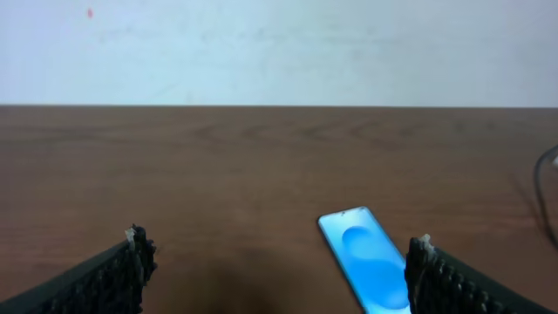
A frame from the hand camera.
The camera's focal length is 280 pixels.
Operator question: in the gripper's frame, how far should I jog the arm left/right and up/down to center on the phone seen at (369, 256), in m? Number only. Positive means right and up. 0.099, -0.168
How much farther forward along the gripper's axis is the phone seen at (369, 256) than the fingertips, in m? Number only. 0.166
